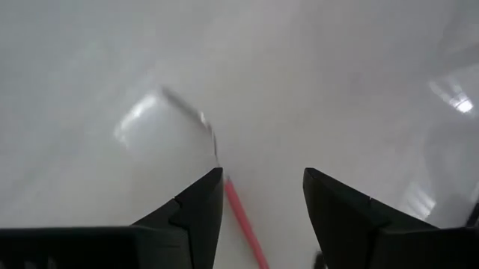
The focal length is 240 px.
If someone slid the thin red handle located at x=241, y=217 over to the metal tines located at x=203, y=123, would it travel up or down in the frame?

up

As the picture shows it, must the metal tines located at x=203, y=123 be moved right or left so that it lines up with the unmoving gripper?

right

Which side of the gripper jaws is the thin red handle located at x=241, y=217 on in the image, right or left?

left

